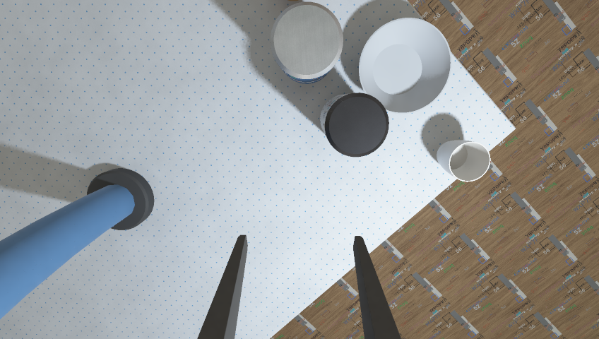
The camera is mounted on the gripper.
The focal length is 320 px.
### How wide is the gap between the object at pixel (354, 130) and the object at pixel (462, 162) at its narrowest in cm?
10.2 centimeters

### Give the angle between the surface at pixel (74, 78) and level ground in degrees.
0 deg

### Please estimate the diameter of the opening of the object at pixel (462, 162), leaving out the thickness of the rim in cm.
4.9 centimeters

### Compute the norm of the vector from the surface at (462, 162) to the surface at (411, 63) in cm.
15.4 centimeters

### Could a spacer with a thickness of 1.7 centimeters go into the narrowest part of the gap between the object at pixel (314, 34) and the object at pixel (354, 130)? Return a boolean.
True

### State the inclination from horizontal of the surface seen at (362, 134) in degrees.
0 deg

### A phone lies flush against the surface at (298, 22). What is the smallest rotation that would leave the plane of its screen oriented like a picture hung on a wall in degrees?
90 deg

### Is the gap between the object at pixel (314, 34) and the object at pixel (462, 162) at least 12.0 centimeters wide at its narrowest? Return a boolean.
True

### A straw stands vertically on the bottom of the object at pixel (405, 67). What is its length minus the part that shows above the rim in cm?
3.4 centimeters

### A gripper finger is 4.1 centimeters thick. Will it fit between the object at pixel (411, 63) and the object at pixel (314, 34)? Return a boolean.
False

